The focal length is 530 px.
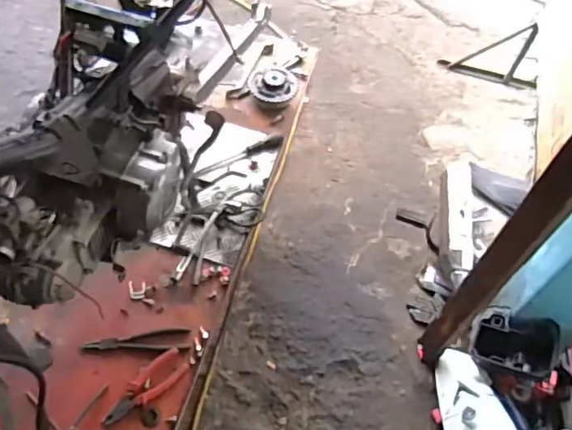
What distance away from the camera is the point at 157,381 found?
40.21 inches

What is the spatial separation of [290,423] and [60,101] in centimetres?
103.6

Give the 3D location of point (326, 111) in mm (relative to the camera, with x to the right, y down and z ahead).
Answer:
(155, -395, 2024)

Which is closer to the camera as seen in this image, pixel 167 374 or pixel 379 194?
pixel 167 374

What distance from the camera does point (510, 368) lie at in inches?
56.00

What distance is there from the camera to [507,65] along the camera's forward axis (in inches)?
87.87

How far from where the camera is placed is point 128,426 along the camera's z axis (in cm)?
97.6

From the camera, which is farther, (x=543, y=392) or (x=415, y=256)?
(x=415, y=256)

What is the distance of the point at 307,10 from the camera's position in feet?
7.901

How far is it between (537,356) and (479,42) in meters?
1.531

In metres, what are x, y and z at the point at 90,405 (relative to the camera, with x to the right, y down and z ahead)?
(-0.370, 0.358, 0.983)

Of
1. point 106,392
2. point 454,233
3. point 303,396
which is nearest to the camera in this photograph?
point 106,392

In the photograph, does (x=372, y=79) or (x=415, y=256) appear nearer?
(x=415, y=256)

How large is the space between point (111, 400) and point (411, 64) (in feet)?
5.990

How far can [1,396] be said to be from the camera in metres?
0.789

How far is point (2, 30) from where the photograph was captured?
219.8cm

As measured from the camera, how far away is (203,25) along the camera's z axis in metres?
1.598

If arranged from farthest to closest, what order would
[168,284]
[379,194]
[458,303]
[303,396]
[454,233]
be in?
[379,194] → [454,233] → [303,396] → [458,303] → [168,284]

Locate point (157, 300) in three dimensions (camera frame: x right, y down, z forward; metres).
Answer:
(-0.277, 0.183, 1.123)

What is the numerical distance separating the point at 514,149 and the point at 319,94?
2.486ft

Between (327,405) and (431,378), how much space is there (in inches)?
12.18

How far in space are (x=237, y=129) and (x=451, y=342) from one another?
0.828 metres

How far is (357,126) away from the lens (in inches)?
79.53
